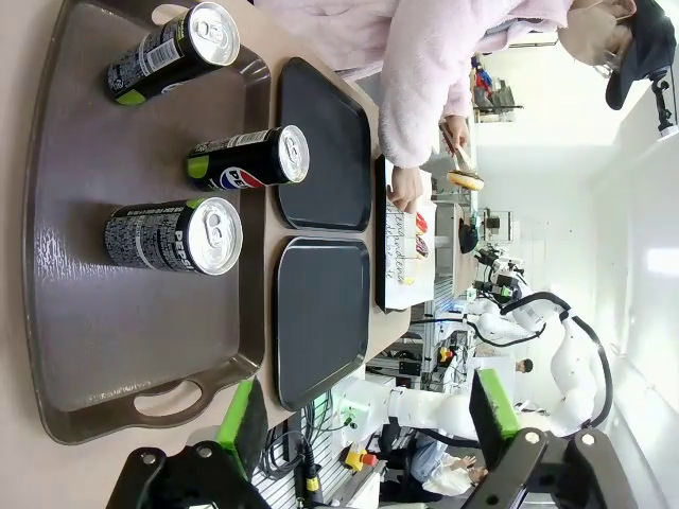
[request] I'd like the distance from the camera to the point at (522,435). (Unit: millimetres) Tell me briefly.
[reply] Roughly 84 mm.
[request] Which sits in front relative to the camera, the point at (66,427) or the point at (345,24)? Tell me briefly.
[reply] The point at (66,427), it seems.
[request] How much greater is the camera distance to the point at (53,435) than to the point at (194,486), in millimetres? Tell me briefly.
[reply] Approximately 121 mm.
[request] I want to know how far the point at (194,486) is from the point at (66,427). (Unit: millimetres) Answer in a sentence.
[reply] That's roughly 240 mm.
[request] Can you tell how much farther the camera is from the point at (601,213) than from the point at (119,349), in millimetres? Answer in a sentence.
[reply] That's about 3469 mm.
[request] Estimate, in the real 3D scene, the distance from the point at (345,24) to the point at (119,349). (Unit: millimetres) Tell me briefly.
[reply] Roughly 623 mm in a straight line.
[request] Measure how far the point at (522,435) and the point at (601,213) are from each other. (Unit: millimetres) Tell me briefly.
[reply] Roughly 4798 mm in a straight line.
